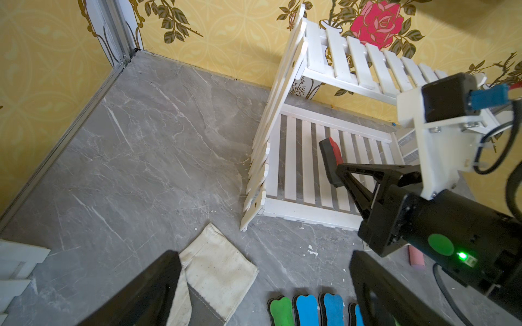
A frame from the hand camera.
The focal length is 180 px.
**Is the top tier seen at [339, 81] beyond where the jaws end up after a 60 millimetres advance along their pointing direction?**
yep

**Can you see if the top tier seen at [339, 81] is left of the fingertips?**
nope

